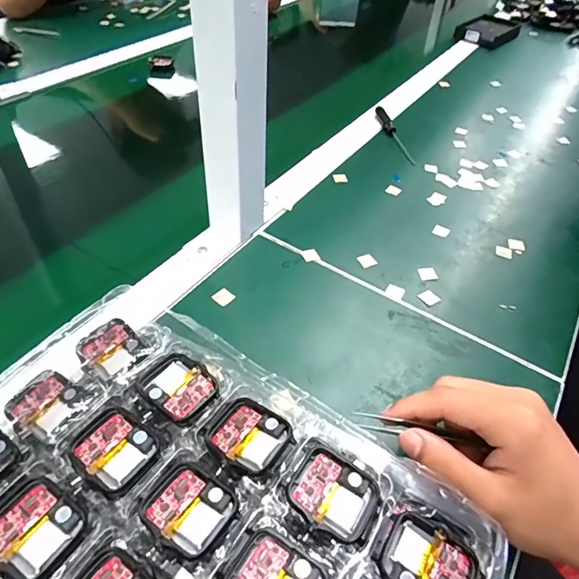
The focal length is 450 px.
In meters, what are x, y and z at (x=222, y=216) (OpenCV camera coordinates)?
(-0.063, -0.070, 0.425)

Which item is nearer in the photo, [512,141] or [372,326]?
[372,326]

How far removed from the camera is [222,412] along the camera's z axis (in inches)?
10.52

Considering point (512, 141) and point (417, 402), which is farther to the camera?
point (512, 141)

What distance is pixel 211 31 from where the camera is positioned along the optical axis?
0.314 m

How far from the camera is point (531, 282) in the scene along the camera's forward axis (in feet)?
1.441

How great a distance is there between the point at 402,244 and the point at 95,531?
0.360m

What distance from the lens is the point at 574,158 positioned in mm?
631

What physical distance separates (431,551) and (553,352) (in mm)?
237

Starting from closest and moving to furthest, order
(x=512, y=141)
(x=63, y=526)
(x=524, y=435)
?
1. (x=63, y=526)
2. (x=524, y=435)
3. (x=512, y=141)

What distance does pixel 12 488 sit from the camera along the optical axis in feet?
0.761

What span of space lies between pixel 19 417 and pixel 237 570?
159mm

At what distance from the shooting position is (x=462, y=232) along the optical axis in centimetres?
48.5

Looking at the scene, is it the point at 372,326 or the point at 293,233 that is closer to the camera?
the point at 372,326

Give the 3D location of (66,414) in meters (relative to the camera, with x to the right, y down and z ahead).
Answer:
(-0.133, 0.075, 0.268)

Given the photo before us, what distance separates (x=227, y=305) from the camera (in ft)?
1.274

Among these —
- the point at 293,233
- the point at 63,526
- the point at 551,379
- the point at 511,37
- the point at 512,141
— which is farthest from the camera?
the point at 511,37

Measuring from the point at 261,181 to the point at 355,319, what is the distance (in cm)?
15.8

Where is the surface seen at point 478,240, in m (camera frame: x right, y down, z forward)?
(0.203, -0.053, 0.479)

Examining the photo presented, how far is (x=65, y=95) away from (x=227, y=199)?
1.014 meters

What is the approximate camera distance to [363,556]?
0.216 meters

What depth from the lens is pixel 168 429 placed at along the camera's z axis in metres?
0.259

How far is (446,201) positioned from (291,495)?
40.2 centimetres
